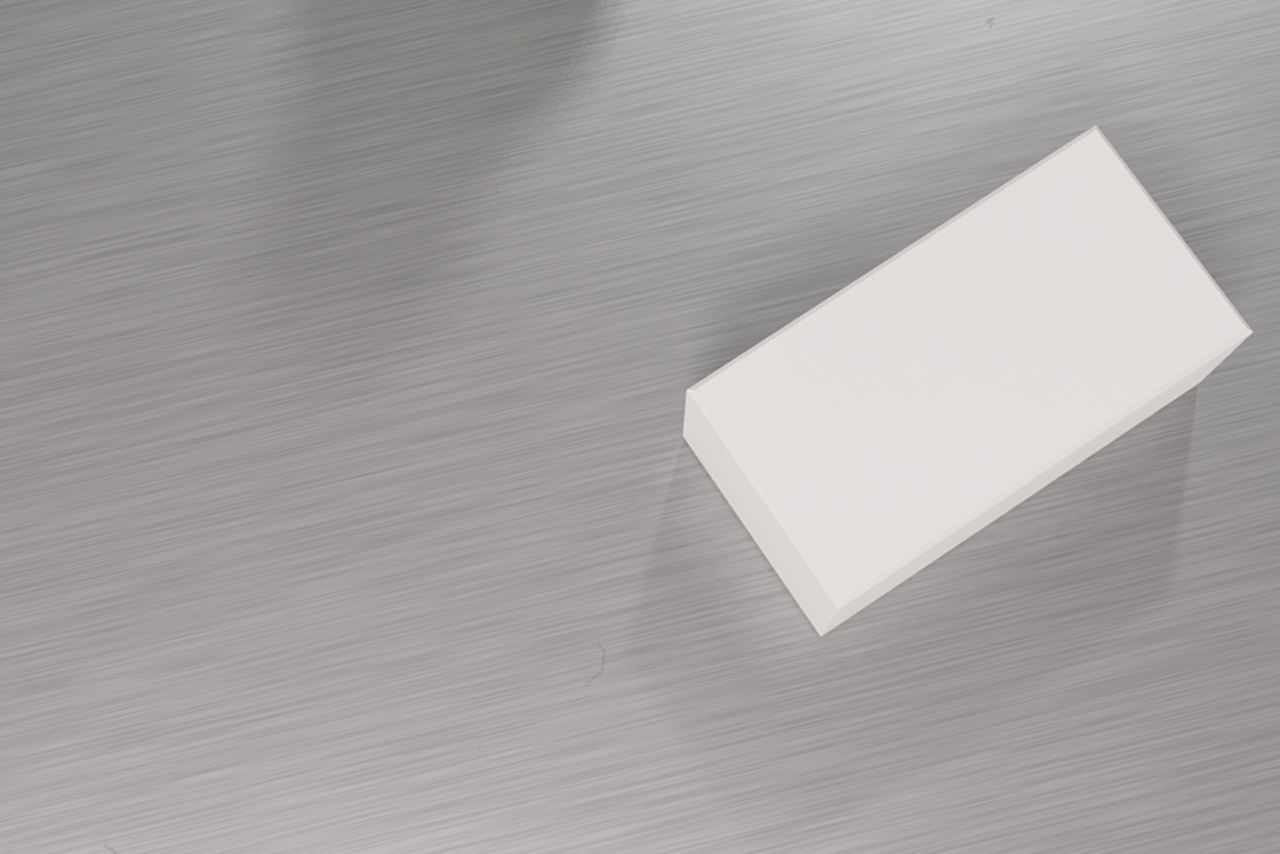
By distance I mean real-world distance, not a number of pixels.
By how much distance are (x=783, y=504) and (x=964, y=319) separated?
0.127 ft

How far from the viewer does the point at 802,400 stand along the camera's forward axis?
30.5 cm

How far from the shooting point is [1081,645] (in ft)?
1.078

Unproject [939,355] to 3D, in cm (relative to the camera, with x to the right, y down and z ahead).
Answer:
(4.4, -1.0, 30.6)

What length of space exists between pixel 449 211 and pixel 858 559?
0.312 ft

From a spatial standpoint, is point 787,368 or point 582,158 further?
point 582,158

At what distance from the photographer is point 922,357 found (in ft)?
1.004

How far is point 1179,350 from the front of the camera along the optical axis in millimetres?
306

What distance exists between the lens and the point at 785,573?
1.060ft

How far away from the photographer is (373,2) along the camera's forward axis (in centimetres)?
35.4

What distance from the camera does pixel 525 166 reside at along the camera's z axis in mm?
347

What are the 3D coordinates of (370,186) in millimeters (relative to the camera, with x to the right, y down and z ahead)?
(-45, -40, 346)

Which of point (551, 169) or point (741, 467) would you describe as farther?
point (551, 169)

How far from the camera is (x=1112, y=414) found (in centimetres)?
30.4

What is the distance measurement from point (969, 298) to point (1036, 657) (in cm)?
6.0

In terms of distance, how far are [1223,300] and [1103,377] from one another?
22mm

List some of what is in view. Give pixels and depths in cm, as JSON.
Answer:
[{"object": "box", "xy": [959, 378], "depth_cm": 30.5}]

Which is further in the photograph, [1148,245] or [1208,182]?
[1208,182]
